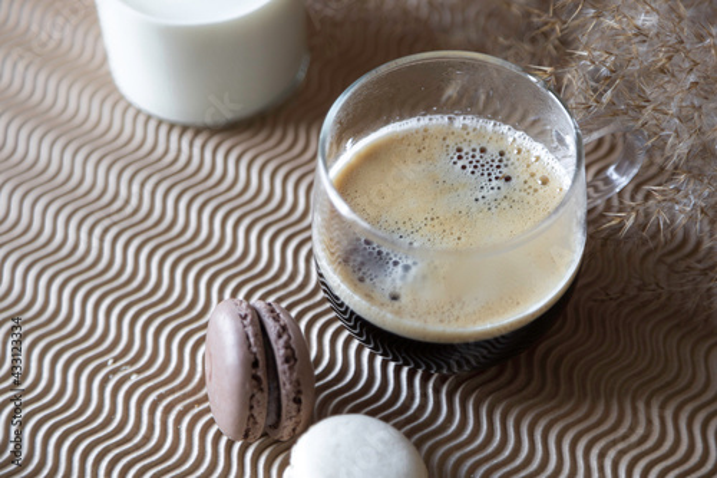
The brown macaron at pixel (258, 371) is how far from the camera (inches)? A rough figure will do. Just the number. 18
Estimate depth: the glass coffee cup at pixel (448, 210). I need it in inches. A rough figure will do. Just the number. 18
What distance separates the macaron shell at pixel (354, 451) from the camera (inches)? A rough figure will do. Just the number. 17
Let me know the depth of the surface at (677, 385). I need it in inches. A rough figure will do. Just the number. 19
what depth is the glass cup rim at pixel (426, 249) at
I need it in inches. A rough figure will do. Just the number. 16
I want to know how far the surface at (92, 205) is from the camera. I need it in inches. A rough figure will do. Just the number. 21
